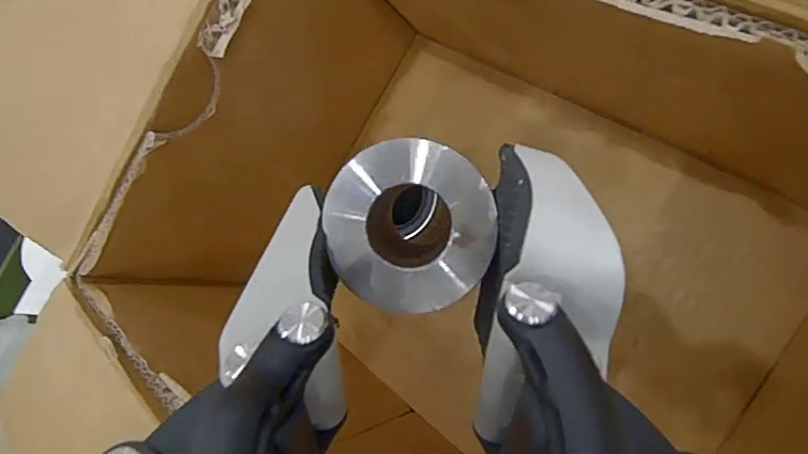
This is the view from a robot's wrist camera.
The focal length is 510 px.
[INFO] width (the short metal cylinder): 0.036 m.
